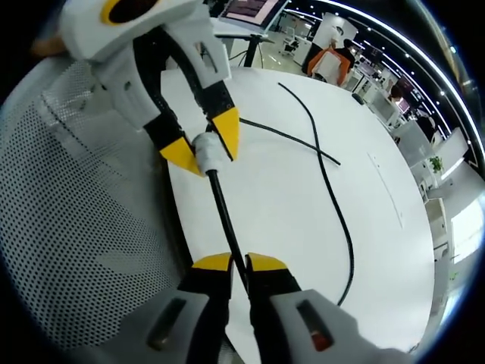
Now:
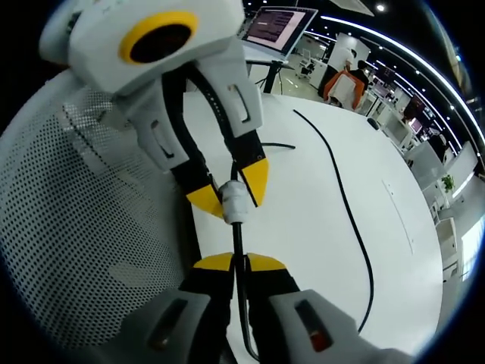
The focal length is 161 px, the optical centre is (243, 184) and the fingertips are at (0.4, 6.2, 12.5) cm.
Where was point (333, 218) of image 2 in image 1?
[312, 189]
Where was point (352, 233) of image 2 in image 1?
[330, 205]
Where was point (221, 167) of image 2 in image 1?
[197, 131]
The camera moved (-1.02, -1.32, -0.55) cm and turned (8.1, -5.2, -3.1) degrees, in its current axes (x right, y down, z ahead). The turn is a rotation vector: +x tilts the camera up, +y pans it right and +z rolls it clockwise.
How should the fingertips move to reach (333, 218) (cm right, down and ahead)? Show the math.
In image 1: (312, 189)
Lens distortion: too large to triangulate
Depth ≈ 27.4 cm
Right of the camera ≈ 17.7 cm
Down from the camera ≈ 6.8 cm
From the fingertips = (right, down, depth) − fingertips = (17.7, 6.8, 27.4) − (0.4, 6.2, 12.5) = (17.3, 0.6, 14.9) cm
Would the fingertips close on that exact spot? no
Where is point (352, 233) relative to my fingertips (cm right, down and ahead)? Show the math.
In image 1: (330, 205)
Lens distortion: too large to triangulate
Depth ≈ 26.2 cm
Right of the camera ≈ 22.2 cm
Down from the camera ≈ 10.2 cm
From the fingertips = (right, down, depth) − fingertips = (22.2, 10.2, 26.2) − (0.4, 6.2, 12.5) = (21.8, 4.0, 13.7) cm
Would the fingertips close on that exact spot? no
